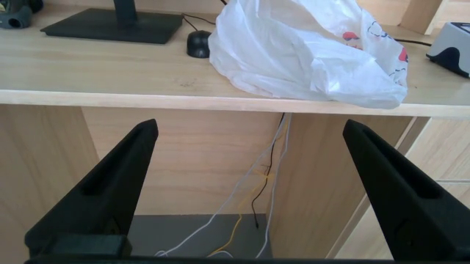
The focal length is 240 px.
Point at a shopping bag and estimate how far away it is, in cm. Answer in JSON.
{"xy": [308, 50], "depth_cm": 22.0}
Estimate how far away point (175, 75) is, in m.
0.341
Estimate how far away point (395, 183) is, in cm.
8.9
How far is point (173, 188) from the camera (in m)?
1.001
